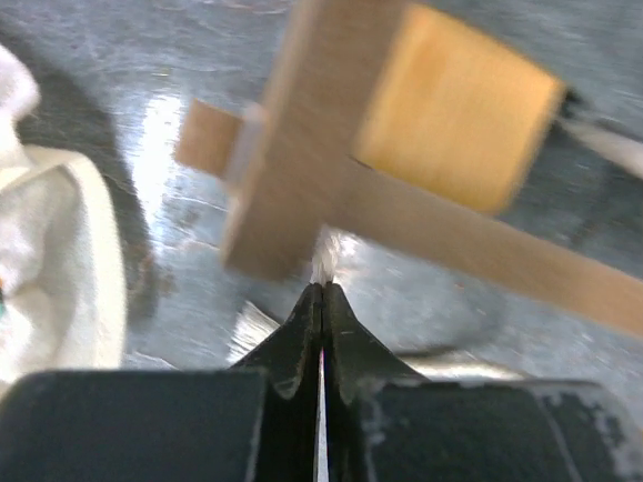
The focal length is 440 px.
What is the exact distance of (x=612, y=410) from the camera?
1.24 inches

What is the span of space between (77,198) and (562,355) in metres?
0.20

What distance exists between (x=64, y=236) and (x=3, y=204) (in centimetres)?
1.8

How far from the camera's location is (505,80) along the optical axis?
7.6 cm

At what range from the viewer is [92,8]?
13.2cm

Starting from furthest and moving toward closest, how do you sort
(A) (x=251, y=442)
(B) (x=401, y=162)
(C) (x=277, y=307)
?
(C) (x=277, y=307) > (B) (x=401, y=162) > (A) (x=251, y=442)

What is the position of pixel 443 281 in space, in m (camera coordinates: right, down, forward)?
(0.049, 0.016, 0.175)

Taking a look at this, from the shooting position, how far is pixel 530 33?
0.246 ft

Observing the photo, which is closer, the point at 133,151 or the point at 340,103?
the point at 340,103

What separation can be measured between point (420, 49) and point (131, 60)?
0.338ft

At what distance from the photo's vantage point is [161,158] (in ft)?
0.48

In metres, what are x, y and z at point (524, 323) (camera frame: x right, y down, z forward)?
(0.089, 0.036, 0.188)

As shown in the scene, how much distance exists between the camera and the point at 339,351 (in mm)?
87

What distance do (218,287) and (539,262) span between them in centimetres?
11.9

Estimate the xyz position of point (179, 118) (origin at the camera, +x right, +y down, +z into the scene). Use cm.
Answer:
(-4.7, -4.0, 14.3)

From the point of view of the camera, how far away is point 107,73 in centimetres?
13.7

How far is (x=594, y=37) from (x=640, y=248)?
0.477ft

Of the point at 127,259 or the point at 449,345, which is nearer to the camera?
the point at 127,259

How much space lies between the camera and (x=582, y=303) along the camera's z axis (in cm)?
6.9

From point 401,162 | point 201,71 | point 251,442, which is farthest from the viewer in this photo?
point 201,71

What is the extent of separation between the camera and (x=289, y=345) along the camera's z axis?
9.3 cm

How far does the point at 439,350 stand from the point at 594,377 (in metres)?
0.08

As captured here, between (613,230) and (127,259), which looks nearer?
(127,259)
